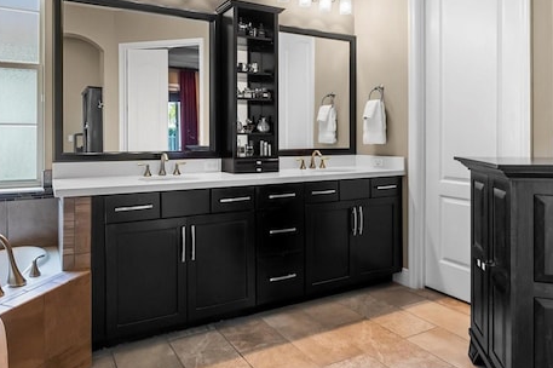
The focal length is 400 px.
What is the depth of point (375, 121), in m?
3.24
